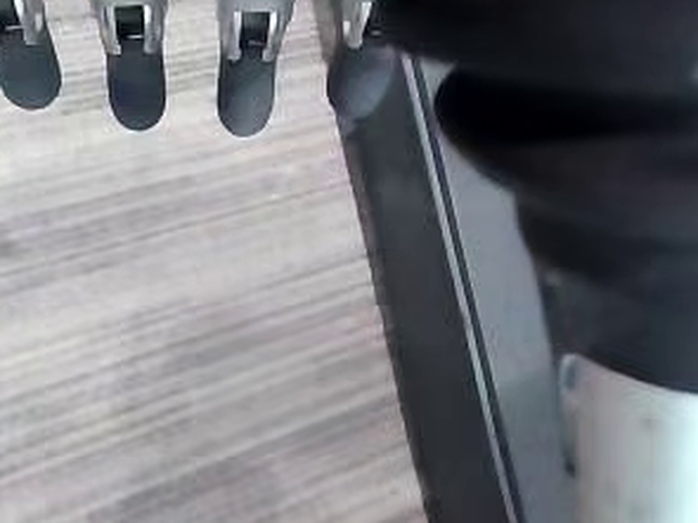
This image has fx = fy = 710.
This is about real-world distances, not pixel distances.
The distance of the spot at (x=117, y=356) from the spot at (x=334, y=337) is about 21.2 centimeters.
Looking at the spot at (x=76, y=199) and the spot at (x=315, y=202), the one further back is the spot at (x=315, y=202).
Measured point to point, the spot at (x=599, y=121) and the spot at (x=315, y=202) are 63.0 centimeters apart.
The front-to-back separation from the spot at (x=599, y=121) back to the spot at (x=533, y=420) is 58.2 centimeters.
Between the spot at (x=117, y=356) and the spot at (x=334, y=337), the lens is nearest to the spot at (x=117, y=356).
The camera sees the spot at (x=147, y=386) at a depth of 61.1 centimeters.
